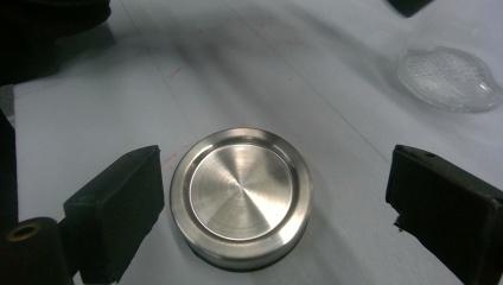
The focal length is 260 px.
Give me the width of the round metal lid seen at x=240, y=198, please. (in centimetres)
roughly 6.9 centimetres
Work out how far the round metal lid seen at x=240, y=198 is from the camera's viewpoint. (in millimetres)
roughly 125 millimetres
